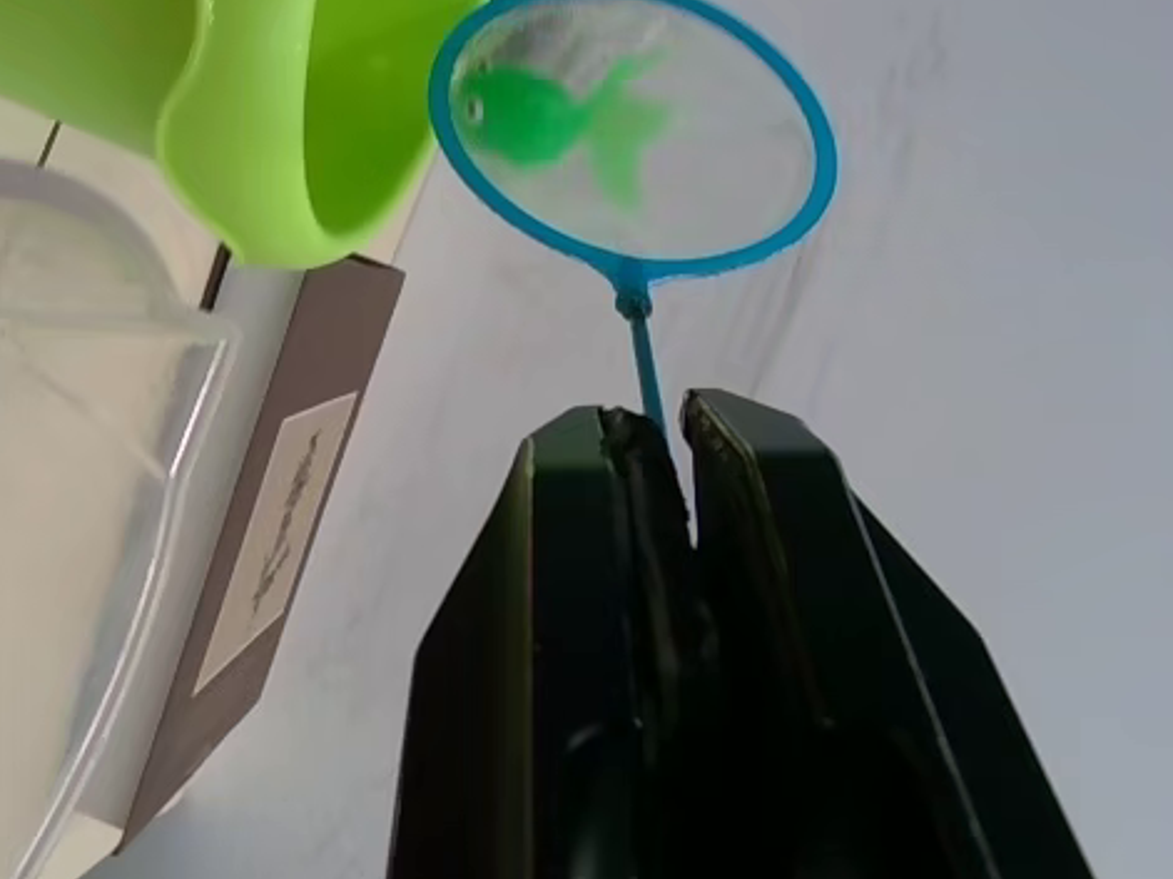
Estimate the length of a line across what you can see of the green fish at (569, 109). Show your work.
True size ≈ 3.6 cm
Edges: (465, 75), (654, 138)
Apparent size = √((654 - 465)² + (138 - 75)²) = 199 px
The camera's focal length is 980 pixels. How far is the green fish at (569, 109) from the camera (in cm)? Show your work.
Depth = focal length · true size / apparent size = 980 · 3.6 / 199 = 17.7 cm
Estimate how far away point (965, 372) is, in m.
0.589
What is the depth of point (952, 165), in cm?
58.5
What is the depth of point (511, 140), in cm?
16.9
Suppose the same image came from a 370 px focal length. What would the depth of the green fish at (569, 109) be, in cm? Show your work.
Depth = focal length · true size / apparent size = 370 · 3.6 / 199 = 6.7 cm
